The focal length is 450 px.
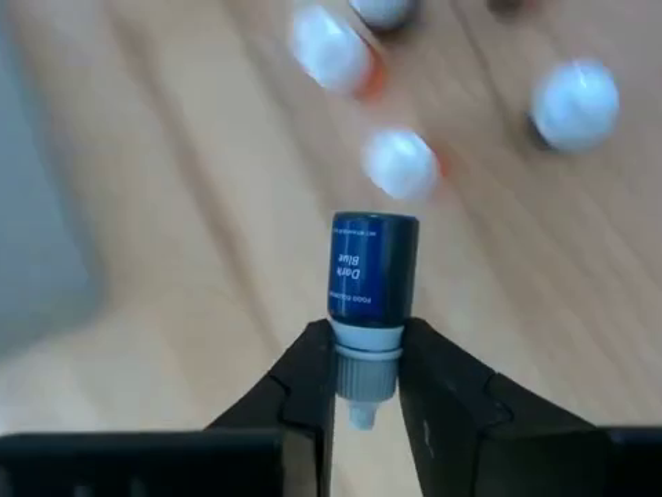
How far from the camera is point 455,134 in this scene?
0.139 metres

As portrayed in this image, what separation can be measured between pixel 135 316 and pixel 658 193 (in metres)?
0.193

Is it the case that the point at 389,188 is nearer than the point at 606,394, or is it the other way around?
the point at 389,188

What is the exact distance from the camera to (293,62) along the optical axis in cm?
15.3

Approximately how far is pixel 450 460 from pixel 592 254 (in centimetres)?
9.0

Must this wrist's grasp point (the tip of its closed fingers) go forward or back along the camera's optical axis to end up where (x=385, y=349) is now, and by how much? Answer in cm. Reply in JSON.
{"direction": "back", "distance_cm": 2.0}

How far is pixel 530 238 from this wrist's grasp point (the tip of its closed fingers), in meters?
0.064

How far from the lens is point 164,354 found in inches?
7.43

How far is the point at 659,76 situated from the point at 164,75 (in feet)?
0.528

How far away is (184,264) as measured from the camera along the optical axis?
179 millimetres

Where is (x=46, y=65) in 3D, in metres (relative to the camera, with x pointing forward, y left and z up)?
(0.188, 0.123, 0.079)

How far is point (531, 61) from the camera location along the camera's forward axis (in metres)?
0.130

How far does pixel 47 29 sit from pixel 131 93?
2.05 inches

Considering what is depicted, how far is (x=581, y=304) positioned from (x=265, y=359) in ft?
0.363

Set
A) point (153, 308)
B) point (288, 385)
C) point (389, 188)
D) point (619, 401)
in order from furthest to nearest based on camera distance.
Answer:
point (153, 308)
point (619, 401)
point (389, 188)
point (288, 385)

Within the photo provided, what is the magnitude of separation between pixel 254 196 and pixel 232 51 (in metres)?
0.052

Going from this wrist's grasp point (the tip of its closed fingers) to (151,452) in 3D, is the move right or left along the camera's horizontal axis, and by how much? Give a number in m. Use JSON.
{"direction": "left", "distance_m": 0.022}

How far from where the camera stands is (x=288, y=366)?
7.8 centimetres

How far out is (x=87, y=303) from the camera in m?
0.199

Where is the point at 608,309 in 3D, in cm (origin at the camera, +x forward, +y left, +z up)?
(13.3, -8.2, -1.8)

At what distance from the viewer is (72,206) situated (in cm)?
19.4

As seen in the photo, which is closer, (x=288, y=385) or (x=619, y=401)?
(x=288, y=385)

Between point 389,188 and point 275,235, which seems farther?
point 275,235

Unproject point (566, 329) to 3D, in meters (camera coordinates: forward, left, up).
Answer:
(0.137, -0.072, -0.025)

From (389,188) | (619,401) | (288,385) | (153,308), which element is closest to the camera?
(288,385)

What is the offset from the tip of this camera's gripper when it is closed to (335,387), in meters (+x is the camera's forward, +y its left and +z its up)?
(-0.020, 0.006, -0.008)

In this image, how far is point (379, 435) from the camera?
16.2 centimetres
